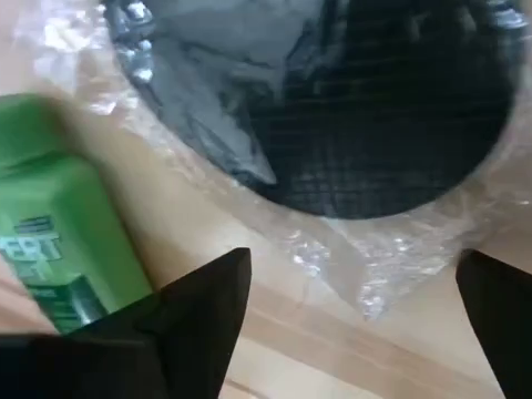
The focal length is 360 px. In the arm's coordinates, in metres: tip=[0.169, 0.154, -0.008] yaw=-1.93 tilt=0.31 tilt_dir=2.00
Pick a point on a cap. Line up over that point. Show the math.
Cap: at (11, 136)
Spot straight below the gripper: (358, 246)
Offset right in the image ≈ -0.100 m
Offset up in the image ≈ 0.035 m
Image right, in the arm's axes = (cos(yaw), sin(yaw)) = (cos(-1.93), sin(-1.93)) = (-0.352, -0.936)
Image up, in the arm's axes = (-sin(yaw), cos(yaw)) = (0.936, -0.352)
Move = offset right × image right + offset up × image up = -0.100 × (-0.352, -0.936) + 0.035 × (0.936, -0.352) = (0.068, 0.081) m
New position = tip + move = (0.169, 0.154) + (0.068, 0.081) = (0.237, 0.235) m
Length of the move = √(0.068² + 0.081²) = 0.106 m
Lined up already (within 0.02 m)? 0.106 ≥ 0.02, so no
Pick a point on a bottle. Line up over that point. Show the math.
Bottle: at (40, 205)
Spot straight below the gripper: (358, 246)
Offset right in the image ≈ -0.094 m
Offset up in the image ≈ 0.016 m
Image right, in the arm's axes = (cos(yaw), sin(yaw)) = (cos(-1.93), sin(-1.93)) = (-0.352, -0.936)
Image up, in the arm's axes = (-sin(yaw), cos(yaw)) = (0.936, -0.352)
Move = offset right × image right + offset up × image up = -0.094 × (-0.352, -0.936) + 0.016 × (0.936, -0.352) = (0.048, 0.082) m
New position = tip + move = (0.169, 0.154) + (0.048, 0.082) = (0.217, 0.236) m
Length of the move = √(0.048² + 0.082²) = 0.095 m
Lined up already (within 0.02 m)? 0.095 ≥ 0.02, so no
